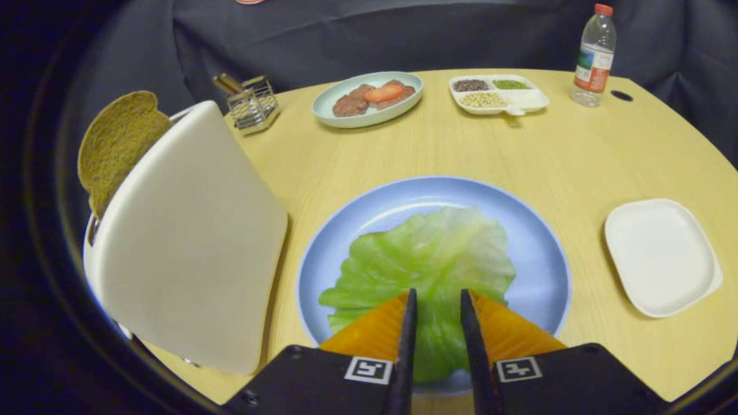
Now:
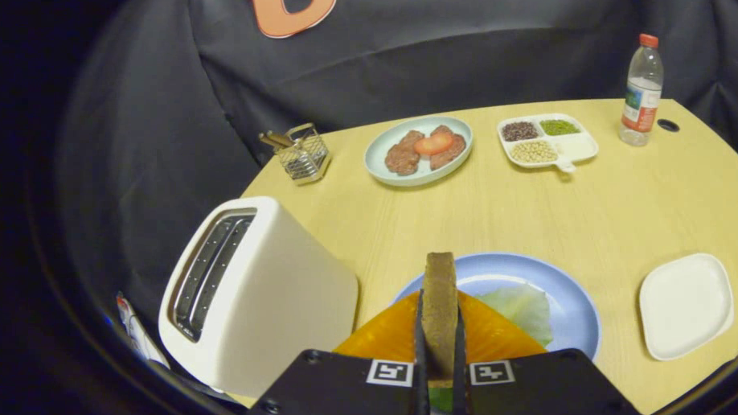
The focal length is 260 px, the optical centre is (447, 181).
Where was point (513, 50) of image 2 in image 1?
[472, 21]
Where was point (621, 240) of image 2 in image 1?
[575, 179]
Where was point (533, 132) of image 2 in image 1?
[484, 87]
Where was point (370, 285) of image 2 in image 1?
[302, 220]
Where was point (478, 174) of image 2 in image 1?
[426, 118]
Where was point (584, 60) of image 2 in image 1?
[542, 36]
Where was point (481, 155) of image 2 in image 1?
[430, 102]
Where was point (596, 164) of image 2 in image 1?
[547, 116]
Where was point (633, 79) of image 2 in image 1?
[586, 44]
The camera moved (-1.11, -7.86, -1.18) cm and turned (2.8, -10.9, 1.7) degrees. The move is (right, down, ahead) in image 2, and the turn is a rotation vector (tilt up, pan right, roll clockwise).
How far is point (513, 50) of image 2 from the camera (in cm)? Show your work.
Match in image 1: (472, 21)
Lens distortion: too large to triangulate
Depth ≈ 60.3 cm
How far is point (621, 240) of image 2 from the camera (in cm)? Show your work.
Match in image 1: (575, 179)
Lens distortion: too large to triangulate
Depth ≈ 26.1 cm
